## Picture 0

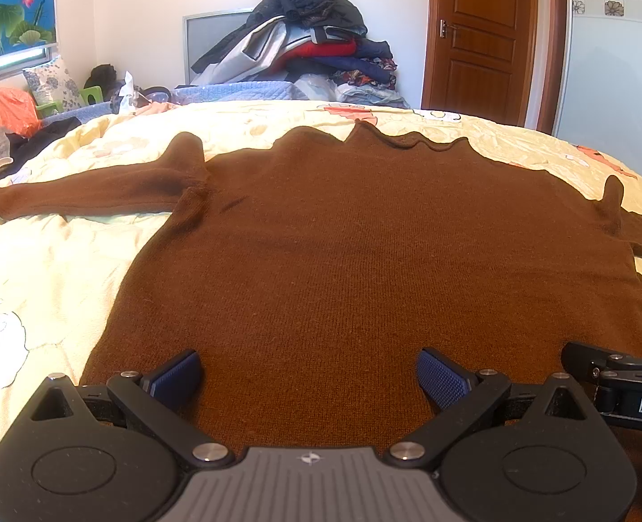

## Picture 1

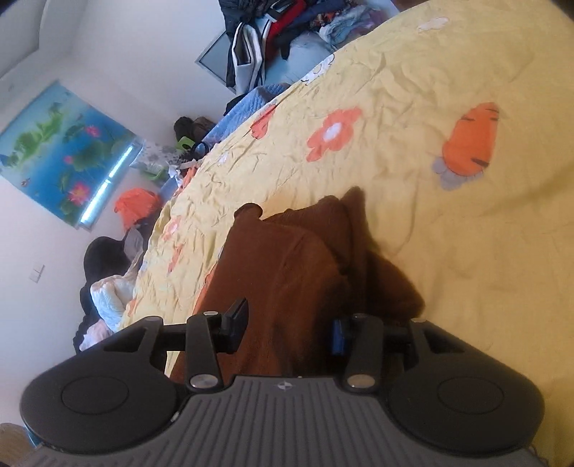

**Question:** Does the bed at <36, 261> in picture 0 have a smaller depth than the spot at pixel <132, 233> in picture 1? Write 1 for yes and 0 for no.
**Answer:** 1

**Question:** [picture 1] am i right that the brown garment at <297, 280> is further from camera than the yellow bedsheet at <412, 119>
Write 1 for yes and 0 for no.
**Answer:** 0

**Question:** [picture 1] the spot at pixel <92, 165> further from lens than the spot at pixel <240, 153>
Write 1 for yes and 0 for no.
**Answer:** 1

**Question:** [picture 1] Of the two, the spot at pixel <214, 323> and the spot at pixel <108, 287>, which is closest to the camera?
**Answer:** spot at pixel <214, 323>

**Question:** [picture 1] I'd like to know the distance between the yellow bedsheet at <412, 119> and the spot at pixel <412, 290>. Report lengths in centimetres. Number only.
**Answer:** 17

